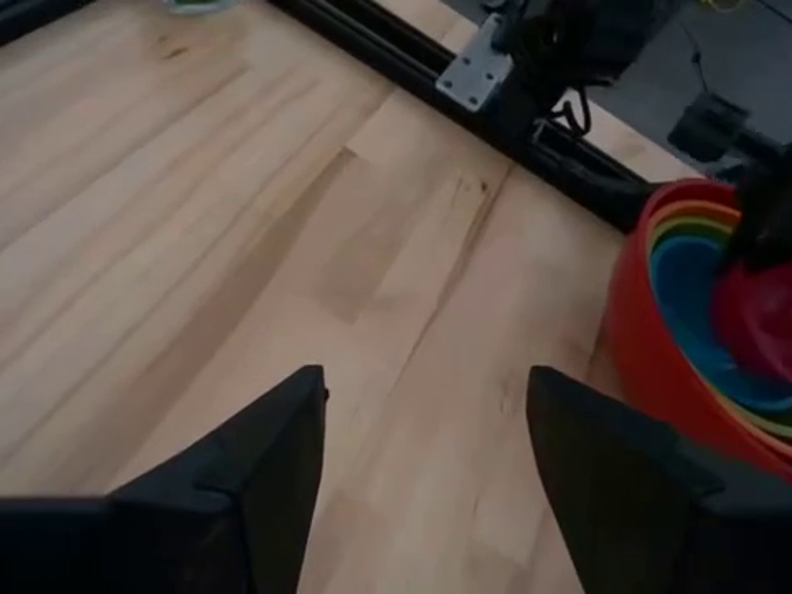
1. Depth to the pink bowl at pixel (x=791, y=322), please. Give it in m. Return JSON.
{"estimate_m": 0.390}
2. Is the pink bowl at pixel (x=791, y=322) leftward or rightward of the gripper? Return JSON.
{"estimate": "right"}
